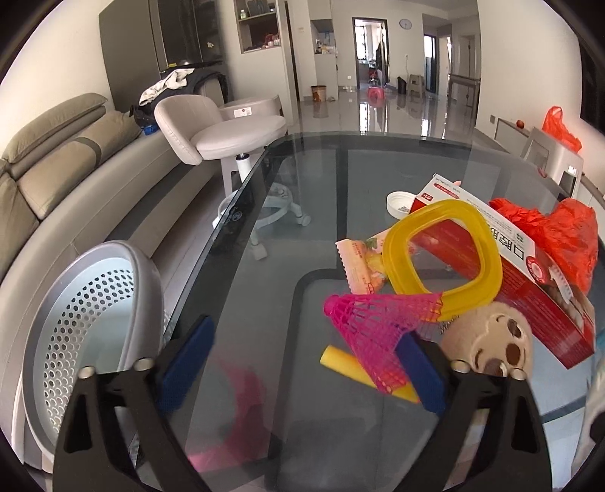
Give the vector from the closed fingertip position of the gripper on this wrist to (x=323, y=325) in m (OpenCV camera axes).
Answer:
(0.015, 0.016, 0.026)

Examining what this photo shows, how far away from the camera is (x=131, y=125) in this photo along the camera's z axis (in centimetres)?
82.9

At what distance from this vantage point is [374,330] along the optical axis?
10.4 cm

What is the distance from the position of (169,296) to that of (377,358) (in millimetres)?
785

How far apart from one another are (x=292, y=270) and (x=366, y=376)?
4.35 inches

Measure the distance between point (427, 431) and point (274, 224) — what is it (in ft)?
0.75

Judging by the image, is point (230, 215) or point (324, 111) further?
point (324, 111)

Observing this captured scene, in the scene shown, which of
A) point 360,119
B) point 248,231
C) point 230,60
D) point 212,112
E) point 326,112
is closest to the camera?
point 248,231

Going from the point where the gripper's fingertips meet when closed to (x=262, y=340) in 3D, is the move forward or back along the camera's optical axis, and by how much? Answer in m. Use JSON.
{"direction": "forward", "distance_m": 0.023}

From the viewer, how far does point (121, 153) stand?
2.192ft

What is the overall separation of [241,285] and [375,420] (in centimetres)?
14.5

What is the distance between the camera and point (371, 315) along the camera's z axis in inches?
4.28

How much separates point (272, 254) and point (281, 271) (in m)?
0.02

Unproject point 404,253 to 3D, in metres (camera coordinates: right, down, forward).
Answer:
(0.064, 0.000, 0.136)

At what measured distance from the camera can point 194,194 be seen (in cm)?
90.2

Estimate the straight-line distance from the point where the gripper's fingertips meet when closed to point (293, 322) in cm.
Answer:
3.4

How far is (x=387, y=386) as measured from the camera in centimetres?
9.7

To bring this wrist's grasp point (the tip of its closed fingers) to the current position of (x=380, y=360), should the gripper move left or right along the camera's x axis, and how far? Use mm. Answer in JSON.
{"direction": "right", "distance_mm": 38}

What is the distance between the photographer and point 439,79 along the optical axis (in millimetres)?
3541

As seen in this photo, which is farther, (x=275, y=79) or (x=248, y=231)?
(x=275, y=79)

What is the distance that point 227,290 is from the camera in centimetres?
18.5

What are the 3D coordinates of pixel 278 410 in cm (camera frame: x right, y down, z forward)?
(-1.5, 9.6, 11.7)

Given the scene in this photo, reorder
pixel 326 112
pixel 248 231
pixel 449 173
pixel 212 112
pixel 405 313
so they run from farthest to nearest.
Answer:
pixel 326 112
pixel 212 112
pixel 449 173
pixel 248 231
pixel 405 313

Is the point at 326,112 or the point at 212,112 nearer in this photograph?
the point at 212,112

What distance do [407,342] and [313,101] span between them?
13.311 ft

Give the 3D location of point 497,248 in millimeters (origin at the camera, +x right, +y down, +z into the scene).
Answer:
(112, -3, 98)

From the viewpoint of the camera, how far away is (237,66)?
157.8 centimetres
